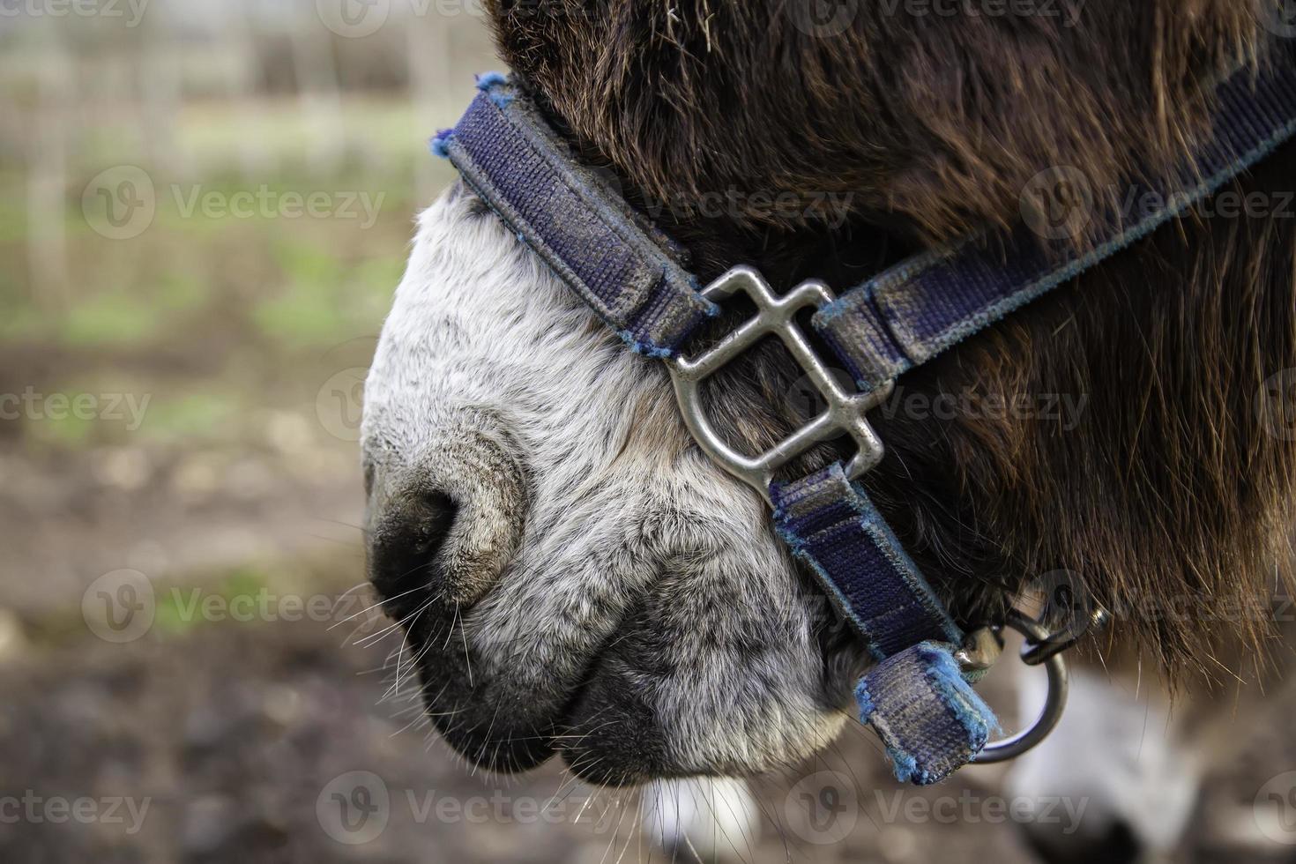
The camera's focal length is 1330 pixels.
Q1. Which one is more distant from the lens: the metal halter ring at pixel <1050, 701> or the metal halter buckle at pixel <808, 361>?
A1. The metal halter ring

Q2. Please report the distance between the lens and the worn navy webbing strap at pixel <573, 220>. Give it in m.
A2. Approx. 0.361 m

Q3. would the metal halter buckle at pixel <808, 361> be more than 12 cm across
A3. Nope

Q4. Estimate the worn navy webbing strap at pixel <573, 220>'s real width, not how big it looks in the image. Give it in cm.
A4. Approx. 2.6 cm

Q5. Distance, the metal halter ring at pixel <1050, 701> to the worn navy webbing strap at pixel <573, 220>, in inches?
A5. Approx. 8.1 in

